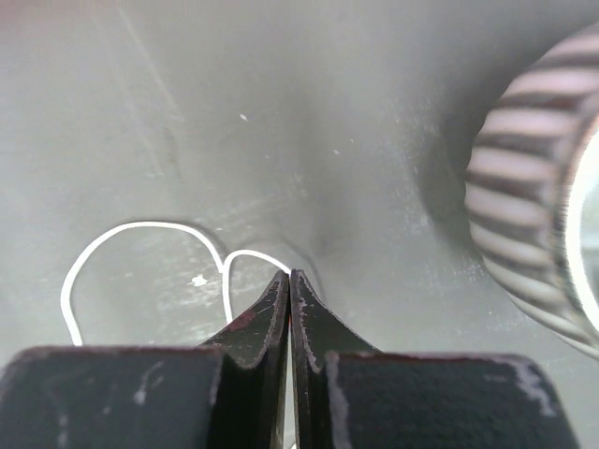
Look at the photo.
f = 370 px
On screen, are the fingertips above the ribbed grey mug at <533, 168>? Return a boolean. false
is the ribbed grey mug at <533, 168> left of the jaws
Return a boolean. false
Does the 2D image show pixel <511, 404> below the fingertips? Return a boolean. true
